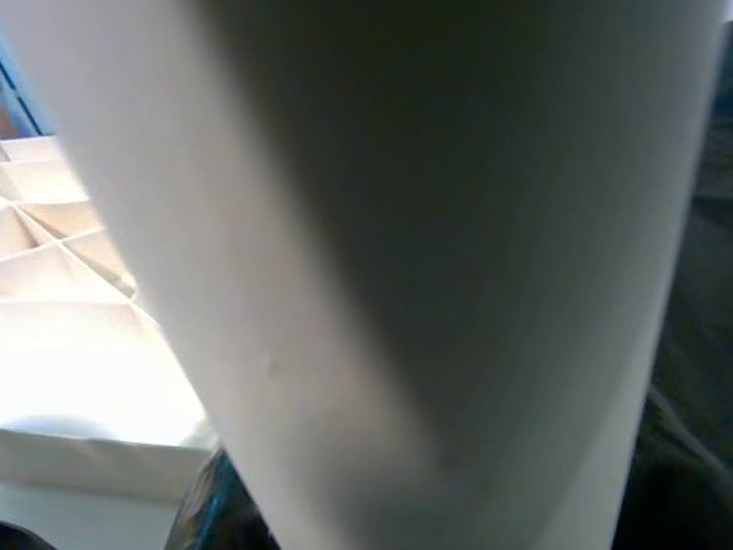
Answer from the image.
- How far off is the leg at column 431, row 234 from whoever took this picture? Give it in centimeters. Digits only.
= 4.6
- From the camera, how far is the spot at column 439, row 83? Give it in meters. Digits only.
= 0.041
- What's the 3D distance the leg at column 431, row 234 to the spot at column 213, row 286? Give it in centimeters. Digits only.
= 2.5
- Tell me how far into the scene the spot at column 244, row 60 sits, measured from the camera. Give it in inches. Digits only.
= 1.7
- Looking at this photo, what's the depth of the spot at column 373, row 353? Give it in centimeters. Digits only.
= 5.2
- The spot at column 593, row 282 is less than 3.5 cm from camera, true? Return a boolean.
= false
